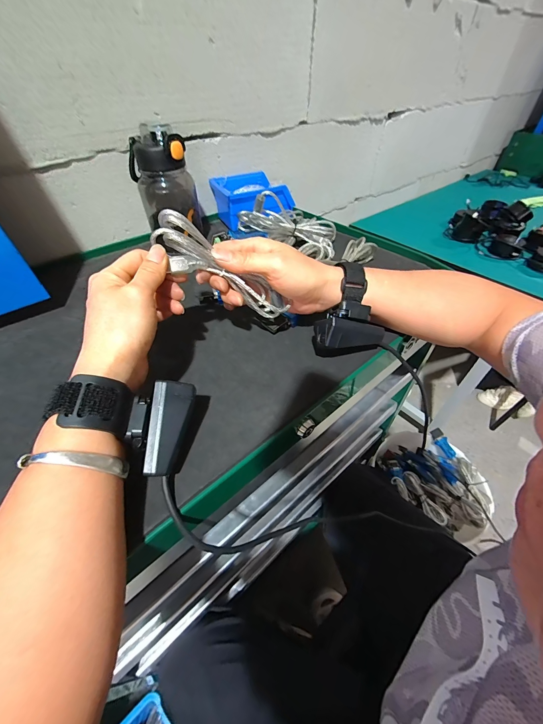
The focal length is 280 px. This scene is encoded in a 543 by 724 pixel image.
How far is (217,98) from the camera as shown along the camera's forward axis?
0.496 metres

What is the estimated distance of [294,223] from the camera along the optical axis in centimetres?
48.1

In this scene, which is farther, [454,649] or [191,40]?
[191,40]

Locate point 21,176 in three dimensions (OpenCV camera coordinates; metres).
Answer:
(-0.349, -0.259, 0.397)

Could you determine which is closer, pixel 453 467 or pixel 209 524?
pixel 209 524

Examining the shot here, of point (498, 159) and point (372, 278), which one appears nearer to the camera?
point (372, 278)

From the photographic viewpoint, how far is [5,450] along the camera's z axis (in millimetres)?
241

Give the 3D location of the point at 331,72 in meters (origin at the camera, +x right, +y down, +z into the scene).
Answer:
(0.129, -0.618, 0.605)

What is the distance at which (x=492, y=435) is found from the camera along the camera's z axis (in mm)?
1241

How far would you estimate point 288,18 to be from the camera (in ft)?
1.640

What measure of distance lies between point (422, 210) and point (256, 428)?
41.58 inches

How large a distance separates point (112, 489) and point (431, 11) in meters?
1.170

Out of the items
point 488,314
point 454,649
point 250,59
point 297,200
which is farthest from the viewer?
point 297,200

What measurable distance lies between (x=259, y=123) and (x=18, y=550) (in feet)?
2.338

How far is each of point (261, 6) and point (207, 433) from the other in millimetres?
686

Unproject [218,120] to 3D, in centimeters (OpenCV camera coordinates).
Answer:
(-9.7, -43.9, 51.5)

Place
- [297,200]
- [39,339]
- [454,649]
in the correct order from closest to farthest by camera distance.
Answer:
[454,649] → [39,339] → [297,200]

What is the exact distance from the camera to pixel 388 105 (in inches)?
29.35

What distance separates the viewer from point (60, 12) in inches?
13.52

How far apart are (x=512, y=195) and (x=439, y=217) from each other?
0.471 metres

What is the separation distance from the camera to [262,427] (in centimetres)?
25.2

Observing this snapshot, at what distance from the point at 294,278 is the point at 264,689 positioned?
53.2 cm

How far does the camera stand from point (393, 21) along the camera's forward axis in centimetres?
63.8
